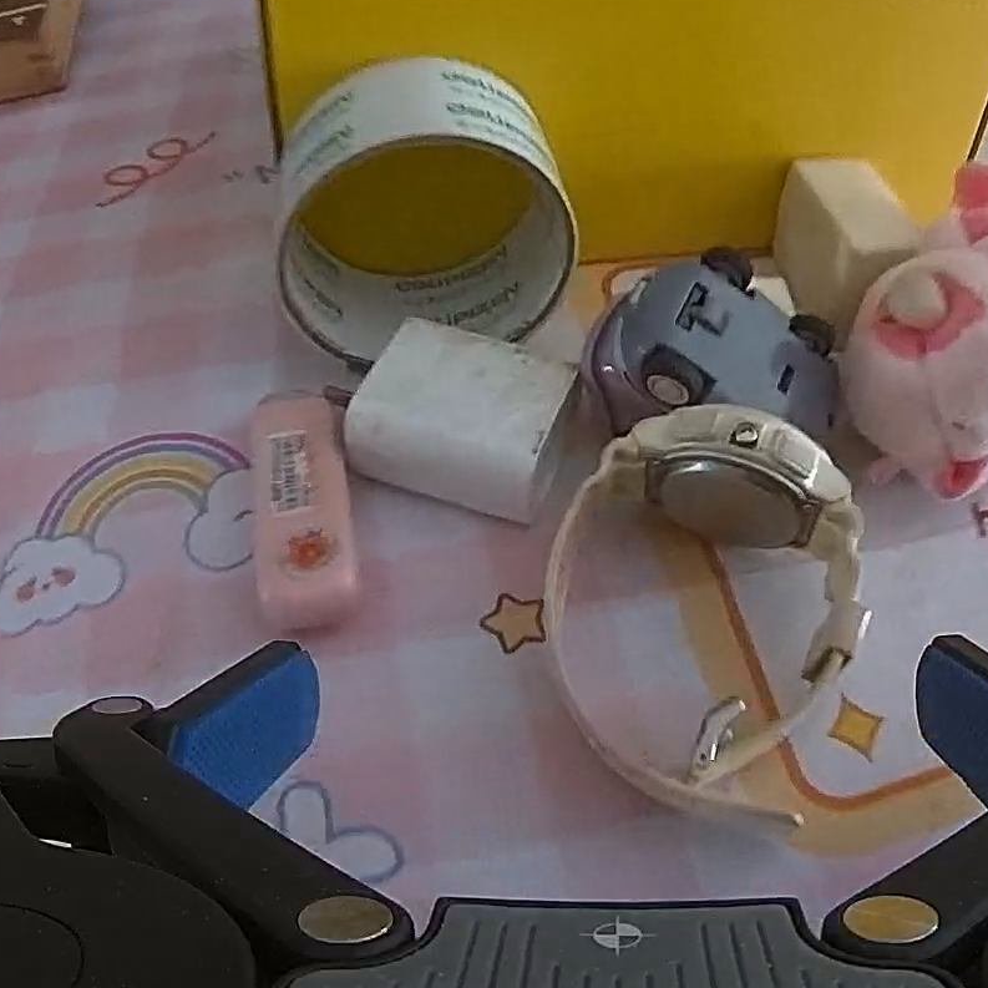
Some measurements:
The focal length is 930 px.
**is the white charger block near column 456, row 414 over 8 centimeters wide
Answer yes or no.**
No

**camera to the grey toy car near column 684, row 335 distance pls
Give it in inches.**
The grey toy car near column 684, row 335 sits about 8.6 inches away.

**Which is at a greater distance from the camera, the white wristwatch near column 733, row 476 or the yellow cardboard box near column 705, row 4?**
The more distant is the yellow cardboard box.

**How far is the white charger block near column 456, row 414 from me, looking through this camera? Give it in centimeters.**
About 22.4 centimeters.

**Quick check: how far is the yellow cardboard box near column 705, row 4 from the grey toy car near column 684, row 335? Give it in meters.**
Estimated: 0.103 meters.

